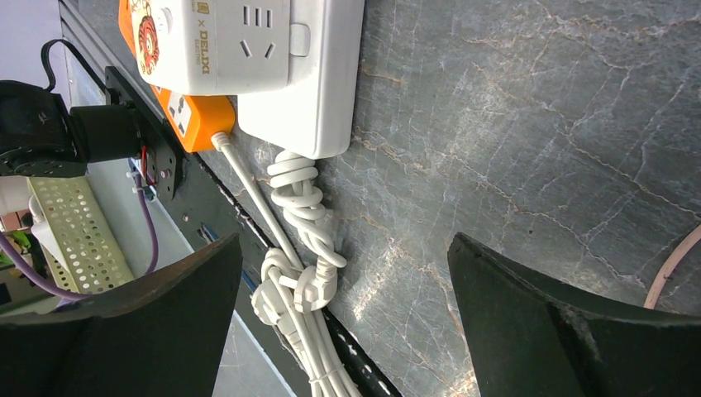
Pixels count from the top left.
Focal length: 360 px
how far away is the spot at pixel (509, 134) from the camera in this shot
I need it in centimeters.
Close to 15.4 cm.
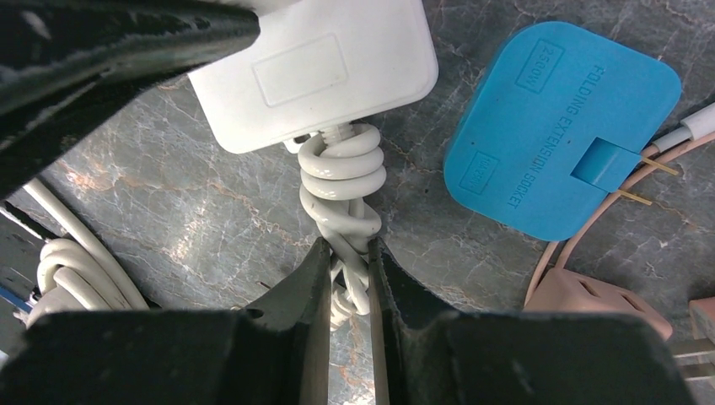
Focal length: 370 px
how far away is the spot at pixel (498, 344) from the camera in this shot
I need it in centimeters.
Close to 3.2 cm.
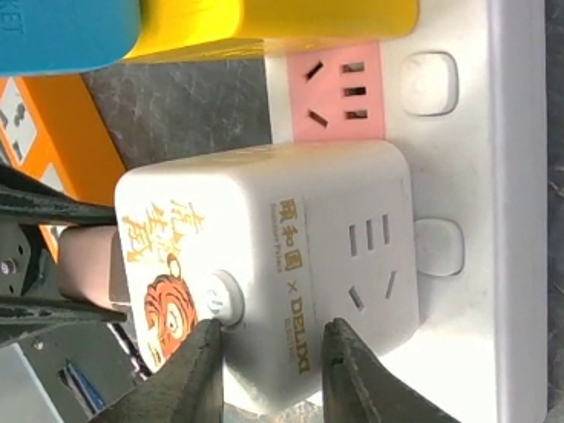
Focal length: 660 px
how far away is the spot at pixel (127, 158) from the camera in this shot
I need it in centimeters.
Close to 32.4 cm.
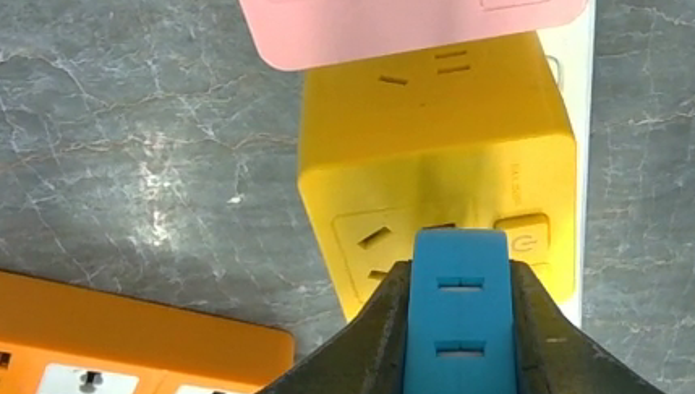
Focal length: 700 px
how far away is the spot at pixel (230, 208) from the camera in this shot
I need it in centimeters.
Close to 27.8 cm.
